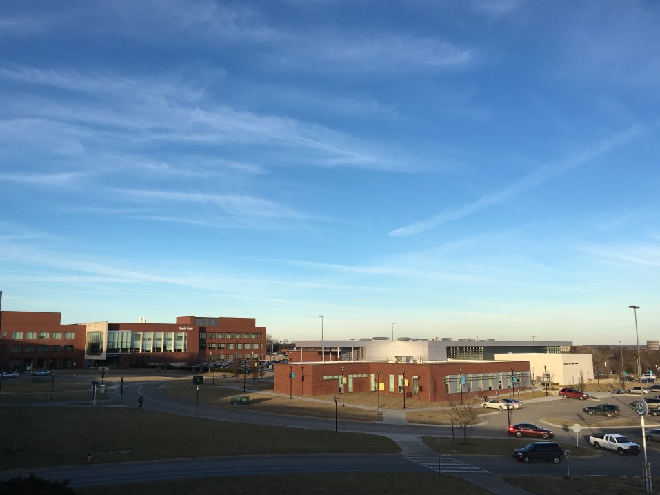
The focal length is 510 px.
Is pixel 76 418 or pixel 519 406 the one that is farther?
pixel 519 406

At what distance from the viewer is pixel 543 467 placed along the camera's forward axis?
3776cm

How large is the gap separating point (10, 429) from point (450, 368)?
57.8 m

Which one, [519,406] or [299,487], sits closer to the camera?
[299,487]

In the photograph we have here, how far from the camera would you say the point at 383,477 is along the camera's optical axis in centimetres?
3219

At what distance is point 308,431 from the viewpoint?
48879 mm

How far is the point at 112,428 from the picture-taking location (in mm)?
45624

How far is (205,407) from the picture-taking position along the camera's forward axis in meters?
65.8

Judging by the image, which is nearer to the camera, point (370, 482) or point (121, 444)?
point (370, 482)

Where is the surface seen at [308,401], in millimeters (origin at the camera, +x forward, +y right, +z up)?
(73639, -3107, -22420)

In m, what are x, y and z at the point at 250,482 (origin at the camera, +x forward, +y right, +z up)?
(29.43, -4.61, -13.67)

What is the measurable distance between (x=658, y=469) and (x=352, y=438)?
23.5 meters

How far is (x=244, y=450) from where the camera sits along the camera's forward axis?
129ft

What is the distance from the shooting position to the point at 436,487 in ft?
99.0

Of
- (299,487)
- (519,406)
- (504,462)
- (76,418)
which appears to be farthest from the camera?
(519,406)

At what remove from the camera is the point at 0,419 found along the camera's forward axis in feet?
153

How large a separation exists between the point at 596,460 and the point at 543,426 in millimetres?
16574

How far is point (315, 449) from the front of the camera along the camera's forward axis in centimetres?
4043

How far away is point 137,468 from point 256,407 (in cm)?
3415

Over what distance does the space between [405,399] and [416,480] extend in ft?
156

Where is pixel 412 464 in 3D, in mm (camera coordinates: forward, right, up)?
(36928, 6001, -15784)

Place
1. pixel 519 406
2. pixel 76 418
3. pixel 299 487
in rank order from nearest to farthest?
pixel 299 487 < pixel 76 418 < pixel 519 406

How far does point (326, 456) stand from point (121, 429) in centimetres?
1944
